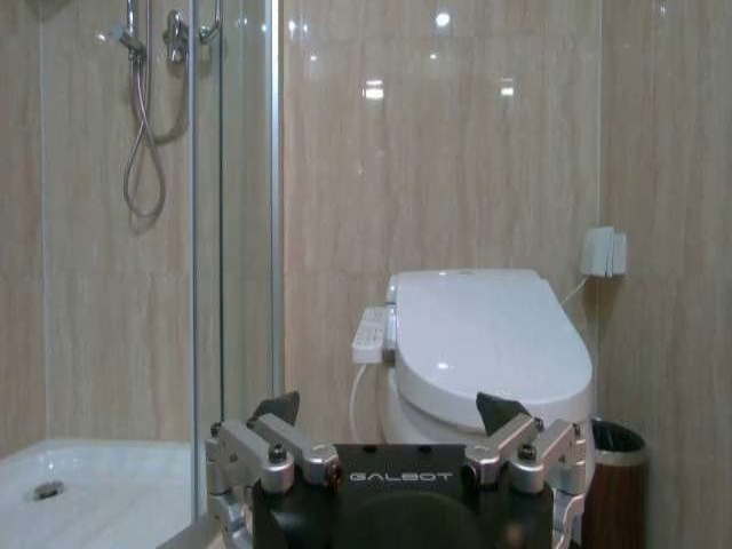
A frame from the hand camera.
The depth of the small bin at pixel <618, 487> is 0.88 meters.
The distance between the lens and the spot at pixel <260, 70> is 1.19 meters.
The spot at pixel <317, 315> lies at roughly 1.24 meters from the camera.
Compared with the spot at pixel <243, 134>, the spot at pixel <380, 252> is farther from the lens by 0.20 meters.
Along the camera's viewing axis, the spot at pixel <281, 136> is 1.25 meters out.
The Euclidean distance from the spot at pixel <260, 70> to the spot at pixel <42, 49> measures 0.78 meters.
